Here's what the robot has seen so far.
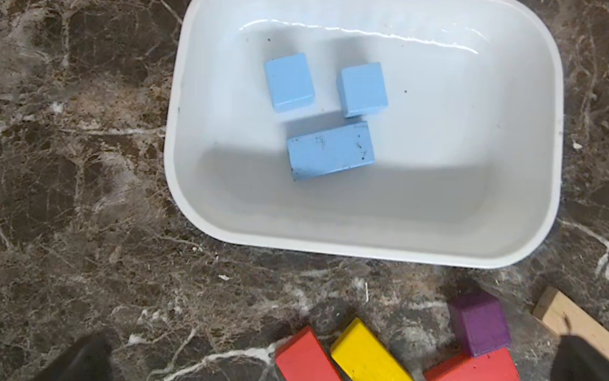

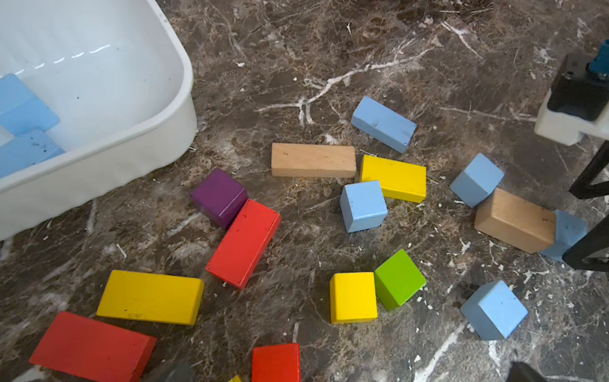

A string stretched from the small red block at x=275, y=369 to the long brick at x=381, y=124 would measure 21.5cm.
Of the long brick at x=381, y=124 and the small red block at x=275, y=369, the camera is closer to the small red block.
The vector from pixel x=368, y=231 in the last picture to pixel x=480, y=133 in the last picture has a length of 17.2cm.
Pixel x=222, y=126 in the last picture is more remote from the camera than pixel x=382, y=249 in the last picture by 4.5cm.
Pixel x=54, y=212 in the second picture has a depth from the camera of 25.3cm.
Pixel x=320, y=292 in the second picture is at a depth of 24.7cm.
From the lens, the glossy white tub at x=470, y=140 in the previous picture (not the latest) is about 33.2cm away.
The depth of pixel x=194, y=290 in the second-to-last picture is 33.3cm.
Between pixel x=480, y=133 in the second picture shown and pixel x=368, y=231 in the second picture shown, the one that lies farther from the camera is pixel x=480, y=133 in the second picture shown.
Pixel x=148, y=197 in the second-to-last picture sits 33.1cm from the camera.
